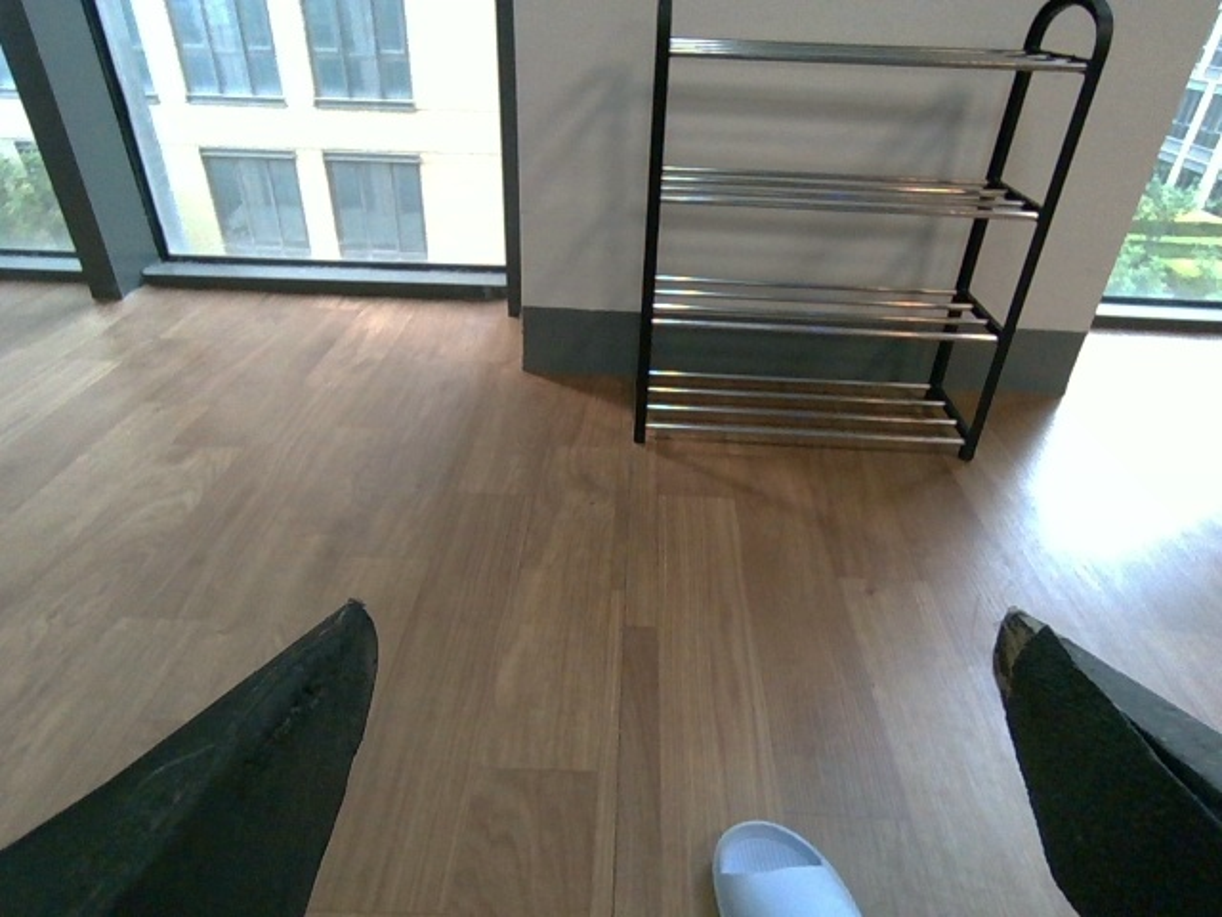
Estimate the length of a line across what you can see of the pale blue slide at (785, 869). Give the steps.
Physical size ≈ 8.9 cm
Endpoints: (713, 869), (833, 869)
Size in the image = 833 - 713 = 120 px
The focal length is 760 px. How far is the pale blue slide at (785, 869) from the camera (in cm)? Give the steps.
Depth = focal length * physical size / size in the image = 760 * 8.9 / 120 = 56.4 cm
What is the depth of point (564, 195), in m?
1.176
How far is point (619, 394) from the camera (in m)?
1.247
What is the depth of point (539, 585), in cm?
84.7
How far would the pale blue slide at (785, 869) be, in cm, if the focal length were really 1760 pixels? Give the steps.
Depth = focal length * physical size / size in the image = 1760 * 8.9 / 120 = 130.5 cm
